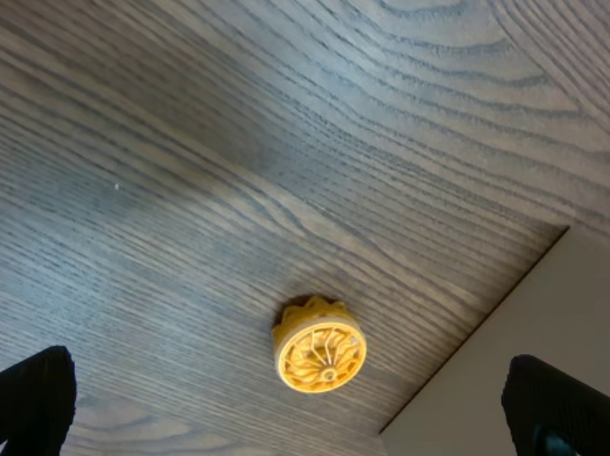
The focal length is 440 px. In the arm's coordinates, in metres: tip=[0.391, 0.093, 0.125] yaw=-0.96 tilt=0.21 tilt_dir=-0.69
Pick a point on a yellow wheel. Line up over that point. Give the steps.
Yellow wheel: pixel (319, 342)
Going straight down, the gripper lands at: (236, 176)
Error right in the image ≈ 0.039 m
Error up in the image ≈ -0.089 m
Image right, in the arm's axes = (cos(yaw), sin(yaw)) = (cos(-0.96), sin(-0.96)) = (0.574, -0.819)
Image up, in the arm's axes = (-sin(yaw), cos(yaw)) = (0.819, 0.574)
Move = error right × image right + error up × image up = 0.039 × (0.574, -0.819) + (-0.089) × (0.819, 0.574) = (-0.051, -0.083) m
New position = tip + move = (0.391, 0.093) + (-0.051, -0.083) = (0.340, 0.010) m
Length of the move = √((-0.051)² + (-0.083)²) = 0.097 m
Lined up before moving (within 0.02 m)? 0.097 ≥ 0.02, so no
